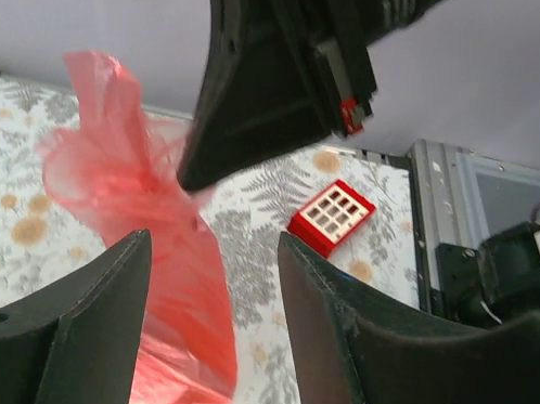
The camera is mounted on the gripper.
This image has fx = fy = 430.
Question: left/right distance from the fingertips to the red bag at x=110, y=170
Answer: 6.2 centimetres to the left

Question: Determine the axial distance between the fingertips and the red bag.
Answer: Approx. 8.4 centimetres

